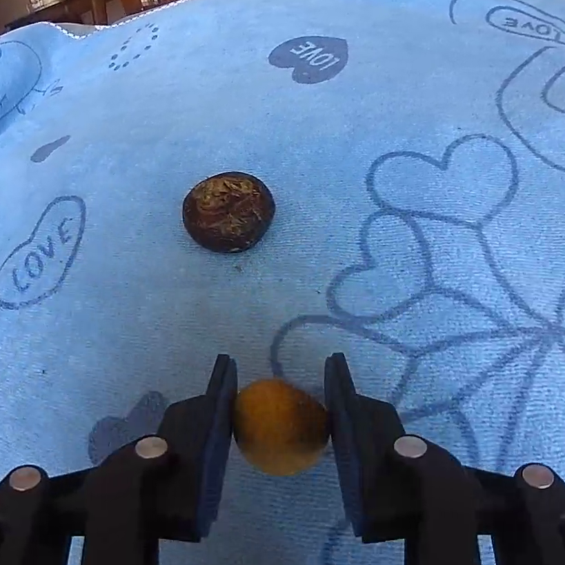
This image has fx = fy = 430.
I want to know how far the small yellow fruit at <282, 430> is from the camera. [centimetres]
9.8 centimetres, roughly.
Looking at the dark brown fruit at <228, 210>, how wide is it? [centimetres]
That'd be about 4.1 centimetres.
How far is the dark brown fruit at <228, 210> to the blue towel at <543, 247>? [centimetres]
Somewhere around 13.6 centimetres.
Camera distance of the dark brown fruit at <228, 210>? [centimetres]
Looks like 18.0 centimetres.
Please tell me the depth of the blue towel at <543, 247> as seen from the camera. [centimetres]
The blue towel at <543, 247> sits about 15.3 centimetres away.
